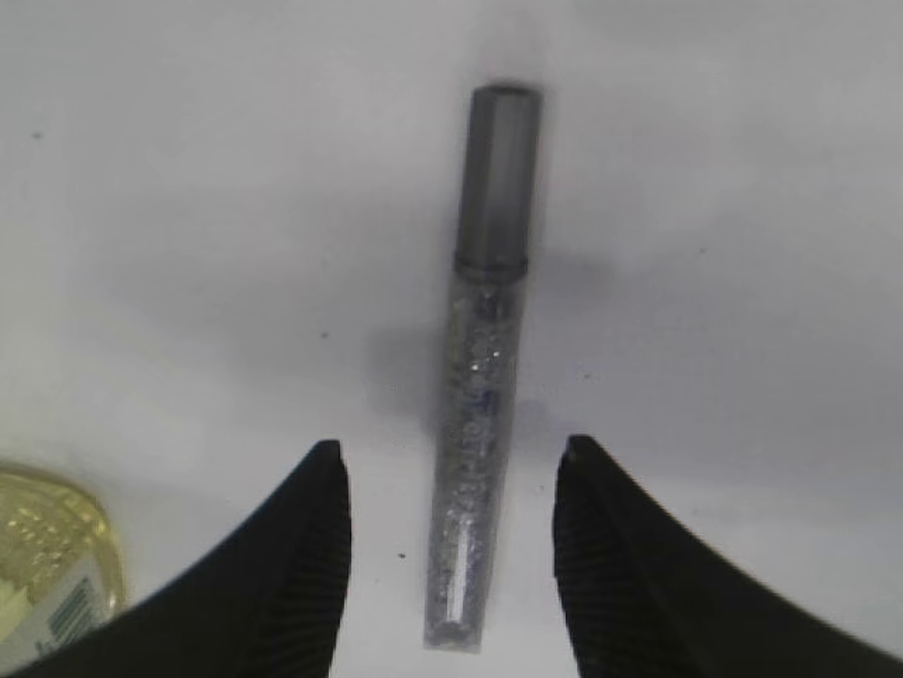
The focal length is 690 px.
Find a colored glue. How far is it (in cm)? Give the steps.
Position in the image: (480, 425)
Edge pixels: (441, 361), (517, 370)
Apparent span = sqrt((517 - 441)**2 + (370 - 361)**2) = 77 px
Real span ~ 1.5 cm
Depth = focal length * real span / apparent span = 690 * 1.5 / 77 = 13.4 cm
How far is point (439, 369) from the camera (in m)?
0.146
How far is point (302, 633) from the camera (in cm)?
8.7
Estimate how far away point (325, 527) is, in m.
0.098
